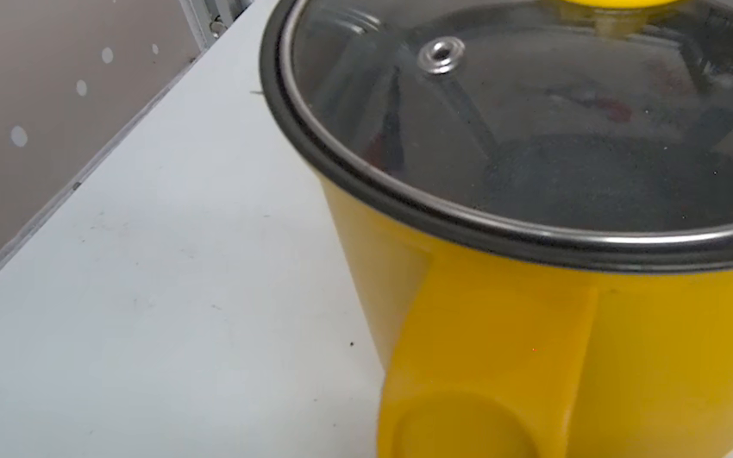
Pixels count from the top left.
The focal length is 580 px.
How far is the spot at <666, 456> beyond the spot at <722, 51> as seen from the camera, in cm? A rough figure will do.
3 centimeters

